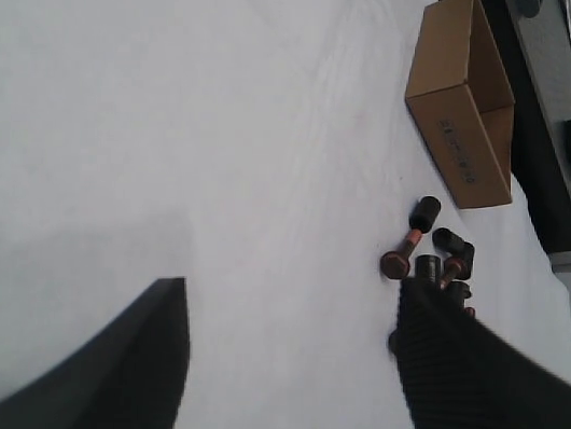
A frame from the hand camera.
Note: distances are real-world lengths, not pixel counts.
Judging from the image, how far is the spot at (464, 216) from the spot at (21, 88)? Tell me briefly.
Around 45.1 cm, point to point.
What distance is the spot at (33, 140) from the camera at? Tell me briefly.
Maybe 16.7 cm.
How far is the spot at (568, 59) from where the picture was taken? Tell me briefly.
Roughly 105.1 cm.
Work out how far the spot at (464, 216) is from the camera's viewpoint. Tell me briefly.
53.1 cm.
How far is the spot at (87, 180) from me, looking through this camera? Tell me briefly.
Approximately 18.1 cm.
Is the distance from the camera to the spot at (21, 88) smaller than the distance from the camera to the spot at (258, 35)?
Yes.
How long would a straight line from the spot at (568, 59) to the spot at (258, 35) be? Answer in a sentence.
They're about 99.4 cm apart.
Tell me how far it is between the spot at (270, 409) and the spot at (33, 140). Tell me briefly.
approx 15.4 cm
